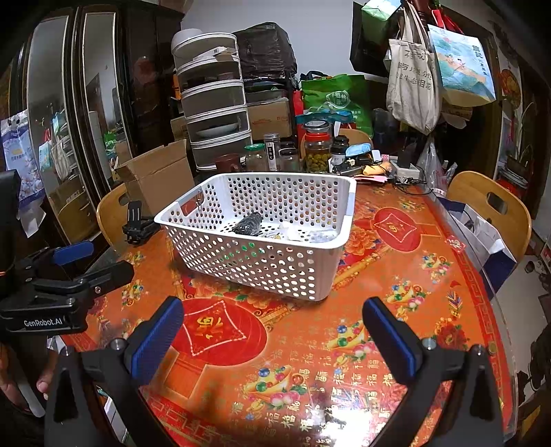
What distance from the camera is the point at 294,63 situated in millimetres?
905

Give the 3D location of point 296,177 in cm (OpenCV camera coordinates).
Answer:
(4.5, -11.3, 39.3)

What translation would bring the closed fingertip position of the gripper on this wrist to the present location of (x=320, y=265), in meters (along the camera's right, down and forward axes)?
(0.052, -0.004, 0.105)

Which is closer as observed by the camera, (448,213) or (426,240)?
(426,240)

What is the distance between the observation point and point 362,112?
931 millimetres

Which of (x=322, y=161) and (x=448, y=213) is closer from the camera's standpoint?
(x=448, y=213)

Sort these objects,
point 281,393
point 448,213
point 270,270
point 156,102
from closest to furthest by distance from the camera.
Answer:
point 281,393 → point 270,270 → point 448,213 → point 156,102

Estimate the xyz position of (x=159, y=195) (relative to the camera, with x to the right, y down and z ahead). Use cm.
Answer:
(-34.9, -12.6, 57.7)

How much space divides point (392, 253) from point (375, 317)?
318mm

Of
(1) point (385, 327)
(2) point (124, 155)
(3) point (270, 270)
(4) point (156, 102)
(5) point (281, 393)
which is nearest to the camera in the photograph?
(1) point (385, 327)

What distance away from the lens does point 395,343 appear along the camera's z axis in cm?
7.0

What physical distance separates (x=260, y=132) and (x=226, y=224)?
30.15 inches

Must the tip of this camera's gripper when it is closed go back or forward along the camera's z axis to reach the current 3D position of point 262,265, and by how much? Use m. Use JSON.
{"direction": "forward", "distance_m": 0.137}

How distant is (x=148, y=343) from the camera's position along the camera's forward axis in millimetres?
70

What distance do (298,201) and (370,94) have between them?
1092mm

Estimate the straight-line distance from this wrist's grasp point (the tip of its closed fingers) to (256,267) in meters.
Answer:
0.147

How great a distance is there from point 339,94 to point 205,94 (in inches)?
28.50

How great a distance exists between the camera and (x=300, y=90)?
104.5 cm

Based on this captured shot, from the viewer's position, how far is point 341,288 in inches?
12.40

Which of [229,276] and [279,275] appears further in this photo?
[229,276]

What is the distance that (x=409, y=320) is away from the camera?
0.796 feet

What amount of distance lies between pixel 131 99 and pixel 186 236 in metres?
1.045

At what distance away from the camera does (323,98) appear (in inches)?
37.55

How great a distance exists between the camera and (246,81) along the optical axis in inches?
35.80

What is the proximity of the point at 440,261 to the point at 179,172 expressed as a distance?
2.468 feet

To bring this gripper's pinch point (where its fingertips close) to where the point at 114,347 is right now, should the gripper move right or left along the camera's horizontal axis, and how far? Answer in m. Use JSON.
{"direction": "left", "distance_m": 0.067}

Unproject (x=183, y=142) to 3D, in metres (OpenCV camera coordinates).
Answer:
(-0.296, -0.313, 0.609)
